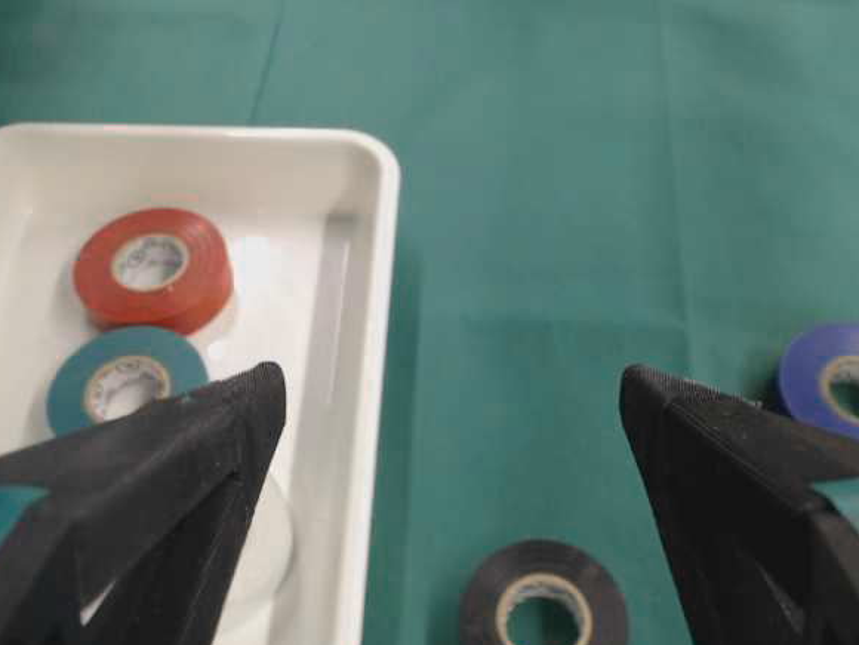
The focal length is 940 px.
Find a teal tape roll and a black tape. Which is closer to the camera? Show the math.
Teal tape roll: at (125, 369), depth ≈ 43.9 cm
Black tape: at (529, 570), depth ≈ 38.5 cm
Comparison: 38.5 < 43.9
Closer to the camera: black tape
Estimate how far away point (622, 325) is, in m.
0.475
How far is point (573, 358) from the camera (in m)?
0.464
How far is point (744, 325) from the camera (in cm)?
47.6
